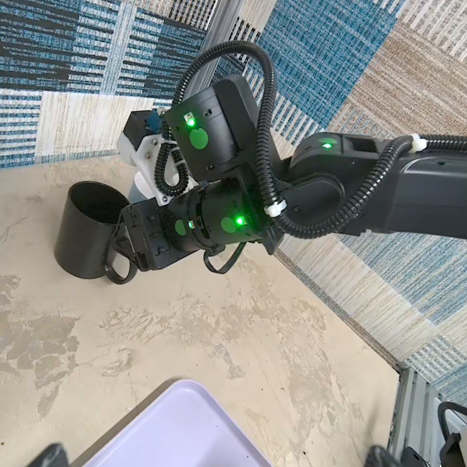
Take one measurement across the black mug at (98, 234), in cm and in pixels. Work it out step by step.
True size ~ 12.0 cm
Opposite edges: (93, 278), (105, 184)
Apparent size = sqrt((105 - 93)**2 + (278 - 184)**2) = 95 px
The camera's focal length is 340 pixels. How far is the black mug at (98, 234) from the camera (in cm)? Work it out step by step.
Depth = focal length * true size / apparent size = 340 * 12.0 / 95 = 42.9 cm
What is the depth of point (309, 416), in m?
0.50
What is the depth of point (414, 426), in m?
0.60
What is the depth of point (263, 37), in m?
0.71
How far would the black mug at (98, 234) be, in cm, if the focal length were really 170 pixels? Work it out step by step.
Depth = focal length * true size / apparent size = 170 * 12.0 / 95 = 21.5 cm
